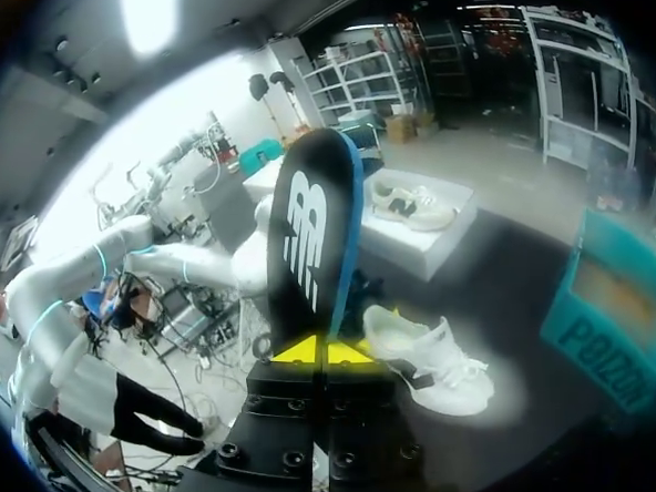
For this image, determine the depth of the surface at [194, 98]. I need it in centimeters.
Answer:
About 303.2 cm from the camera.
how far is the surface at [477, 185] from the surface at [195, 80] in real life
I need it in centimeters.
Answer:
Around 458.7 cm.
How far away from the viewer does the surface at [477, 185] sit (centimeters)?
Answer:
Around 184.3 cm.
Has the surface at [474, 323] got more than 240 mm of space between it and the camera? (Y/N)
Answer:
Y.
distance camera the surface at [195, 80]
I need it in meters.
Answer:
The camera is 2.902 m from the surface at [195, 80].
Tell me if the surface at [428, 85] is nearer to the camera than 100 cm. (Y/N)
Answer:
N.
